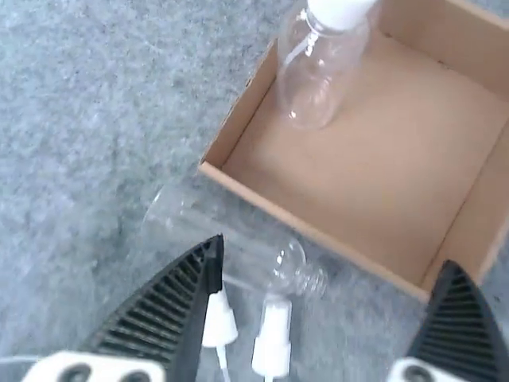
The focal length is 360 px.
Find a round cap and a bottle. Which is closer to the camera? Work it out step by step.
Round cap: at (219, 329), depth ≈ 22.2 cm
Bottle: at (264, 262), depth ≈ 24.4 cm
Comparison: 22.2 < 24.4
Closer: round cap
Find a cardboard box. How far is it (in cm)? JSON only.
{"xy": [400, 186], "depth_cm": 25.5}
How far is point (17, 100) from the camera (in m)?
0.280
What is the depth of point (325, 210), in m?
0.250
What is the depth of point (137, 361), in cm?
7.6
